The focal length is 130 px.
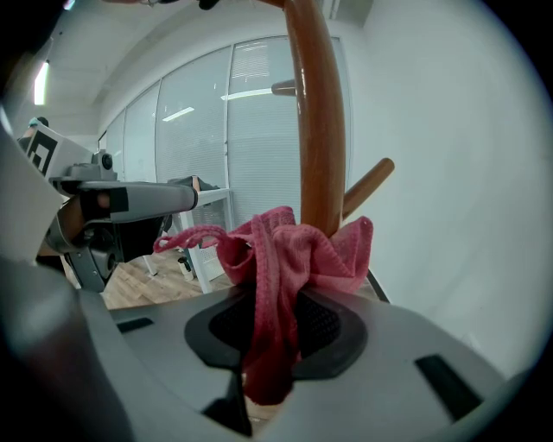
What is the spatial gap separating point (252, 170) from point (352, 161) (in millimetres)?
798

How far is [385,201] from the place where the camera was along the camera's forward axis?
0.796 m

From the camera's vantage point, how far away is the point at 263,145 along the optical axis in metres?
0.935

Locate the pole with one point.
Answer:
(315, 130)

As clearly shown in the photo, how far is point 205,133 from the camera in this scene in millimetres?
944

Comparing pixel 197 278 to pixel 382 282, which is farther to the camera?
pixel 197 278

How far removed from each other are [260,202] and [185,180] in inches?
23.61

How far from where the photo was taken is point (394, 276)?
2.148ft

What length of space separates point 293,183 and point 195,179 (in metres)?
0.734

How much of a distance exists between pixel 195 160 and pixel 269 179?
29.02 inches

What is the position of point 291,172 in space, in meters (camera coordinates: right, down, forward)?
(0.102, -0.368, 0.975)

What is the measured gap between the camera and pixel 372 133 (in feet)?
2.556

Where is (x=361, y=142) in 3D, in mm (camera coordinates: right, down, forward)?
(642, -600, 821)

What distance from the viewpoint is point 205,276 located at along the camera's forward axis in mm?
726

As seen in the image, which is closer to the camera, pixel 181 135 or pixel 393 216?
pixel 393 216

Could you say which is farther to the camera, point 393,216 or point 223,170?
point 223,170

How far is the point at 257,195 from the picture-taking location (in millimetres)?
1071

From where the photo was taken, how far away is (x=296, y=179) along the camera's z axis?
98.6 centimetres
